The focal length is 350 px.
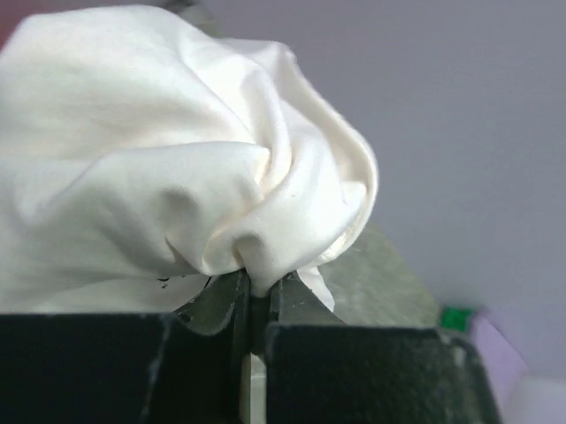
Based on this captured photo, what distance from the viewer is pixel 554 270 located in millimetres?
618

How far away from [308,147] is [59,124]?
0.095 metres

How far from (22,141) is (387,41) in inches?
19.15

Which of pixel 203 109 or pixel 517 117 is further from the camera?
pixel 517 117

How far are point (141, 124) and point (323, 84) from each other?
0.505 m

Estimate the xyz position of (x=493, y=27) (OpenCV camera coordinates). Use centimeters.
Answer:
(25.7, -22.6, 41.5)

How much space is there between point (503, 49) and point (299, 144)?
43.2 cm

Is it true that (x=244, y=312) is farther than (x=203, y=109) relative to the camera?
No

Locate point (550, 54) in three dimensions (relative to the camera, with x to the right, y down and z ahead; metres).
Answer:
(0.319, -0.190, 0.406)

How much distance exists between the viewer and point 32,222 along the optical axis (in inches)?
4.73

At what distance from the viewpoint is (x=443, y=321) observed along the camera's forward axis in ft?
2.756

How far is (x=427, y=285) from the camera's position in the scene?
833mm

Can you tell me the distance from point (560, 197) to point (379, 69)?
0.336 m

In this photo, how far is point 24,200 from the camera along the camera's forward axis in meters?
0.122

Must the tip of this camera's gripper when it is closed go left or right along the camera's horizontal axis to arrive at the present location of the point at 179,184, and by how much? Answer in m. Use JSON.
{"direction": "left", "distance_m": 0.028}

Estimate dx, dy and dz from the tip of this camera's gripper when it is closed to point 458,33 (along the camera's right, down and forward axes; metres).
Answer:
(0.232, -0.249, 0.288)

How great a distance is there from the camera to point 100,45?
0.127 metres

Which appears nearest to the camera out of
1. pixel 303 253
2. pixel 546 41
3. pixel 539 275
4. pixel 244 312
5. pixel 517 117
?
pixel 244 312

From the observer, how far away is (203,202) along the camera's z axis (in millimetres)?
116

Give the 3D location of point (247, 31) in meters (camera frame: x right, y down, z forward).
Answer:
(-0.059, -0.312, 0.586)

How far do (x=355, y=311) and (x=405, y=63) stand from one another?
1.463 ft

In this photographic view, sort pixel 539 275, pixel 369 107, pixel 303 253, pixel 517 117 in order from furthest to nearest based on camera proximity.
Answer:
1. pixel 539 275
2. pixel 369 107
3. pixel 517 117
4. pixel 303 253

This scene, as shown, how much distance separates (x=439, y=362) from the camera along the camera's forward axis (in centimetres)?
3.1

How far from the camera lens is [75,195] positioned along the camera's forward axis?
0.114m

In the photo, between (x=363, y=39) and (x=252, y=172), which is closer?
(x=252, y=172)

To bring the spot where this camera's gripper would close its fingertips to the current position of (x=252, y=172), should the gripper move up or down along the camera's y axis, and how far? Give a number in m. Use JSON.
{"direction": "up", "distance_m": 0.032}

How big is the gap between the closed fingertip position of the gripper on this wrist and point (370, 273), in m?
0.610
